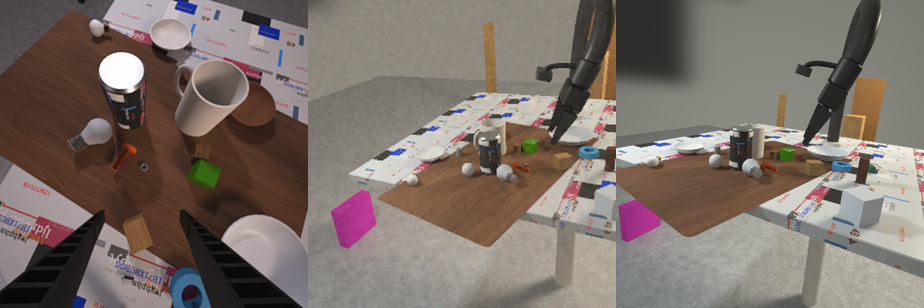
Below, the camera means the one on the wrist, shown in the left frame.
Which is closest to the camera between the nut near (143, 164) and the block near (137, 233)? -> The block.
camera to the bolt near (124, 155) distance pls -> 260 millimetres.
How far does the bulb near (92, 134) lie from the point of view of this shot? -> 240 millimetres.
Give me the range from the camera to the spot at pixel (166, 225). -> 254 millimetres.
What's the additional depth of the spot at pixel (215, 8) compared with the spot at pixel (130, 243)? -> 205 millimetres.
